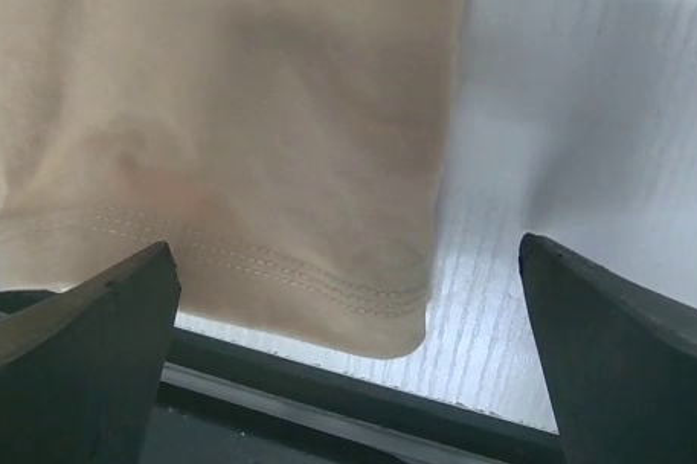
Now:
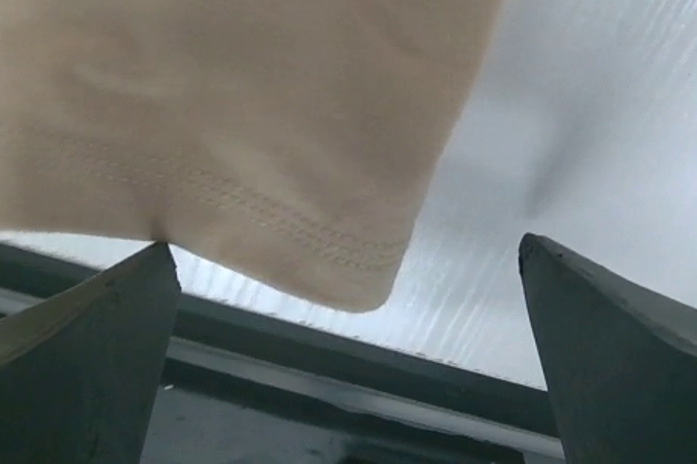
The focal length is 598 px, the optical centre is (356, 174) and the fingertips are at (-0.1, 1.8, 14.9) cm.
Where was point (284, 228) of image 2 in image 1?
[311, 284]
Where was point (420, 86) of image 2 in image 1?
[404, 146]
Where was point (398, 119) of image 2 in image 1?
[391, 178]
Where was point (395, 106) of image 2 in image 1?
[386, 166]
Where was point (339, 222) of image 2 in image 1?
[352, 274]
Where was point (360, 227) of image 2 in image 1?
[371, 278]
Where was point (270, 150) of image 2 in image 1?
[287, 214]
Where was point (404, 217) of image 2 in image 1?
[409, 265]
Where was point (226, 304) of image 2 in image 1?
[278, 355]
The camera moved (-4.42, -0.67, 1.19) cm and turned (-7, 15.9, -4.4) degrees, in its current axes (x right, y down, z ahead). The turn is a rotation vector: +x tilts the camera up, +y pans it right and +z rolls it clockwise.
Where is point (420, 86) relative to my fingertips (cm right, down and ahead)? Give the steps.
In image 1: (404, 146)
Lens distortion: small
Corrected for the turn = (404, 146) rotated by (7, -15.9, 4.4) degrees = (241, 68)
Disparity in x = 241 - 420 = -179 px
Pixels from centre = 241 - 356 = -115 px
Depth = (focal length * move right - pixels from centre * move ahead) / disparity = (598 * (-4.42) - (-115) * 1.19) / (-179) = (-2643.16 - (-136.85)) / (-179) = -2506.31 / (-179) = 14.0 cm
Right of the camera = (x - centre x) * depth / focal length = (420 - 356) * 14.0 / 598 = 1.5 cm
Down from the camera = (y - centre y) * depth / focal length = (86 - 174) * 14.0 / 598 = -2.1 cm
From the fingertips = (right, down, depth) - fingertips = (1.5, -2.1, 14.0) - (-0.1, 1.8, 14.9) = (1.6, -3.9, -0.9) cm
Would the fingertips close on that exact spot? no
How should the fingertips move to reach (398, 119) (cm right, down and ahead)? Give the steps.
In image 1: (391, 178)
Lens distortion: small
Corrected for the turn = (391, 178) rotated by (7, -15.9, 4.4) degrees = (225, 100)
Disparity in x = 225 - 398 = -173 px
Pixels from centre = 225 - 356 = -131 px
Depth = (focal length * move right - pixels from centre * move ahead) / disparity = (598 * (-4.42) - (-131) * 1.19) / (-173) = (-2643.16 - (-155.89)) / (-173) = -2487.27 / (-173) = 14.4 cm
Right of the camera = (x - centre x) * depth / focal length = (398 - 356) * 14.4 / 598 = 1.0 cm
Down from the camera = (y - centre y) * depth / focal length = (119 - 174) * 14.4 / 598 = -1.3 cm
From the fingertips = (right, down, depth) - fingertips = (1.0, -1.3, 14.4) - (-0.1, 1.8, 14.9) = (1.1, -3.1, -0.5) cm
Would the fingertips close on that exact spot? no
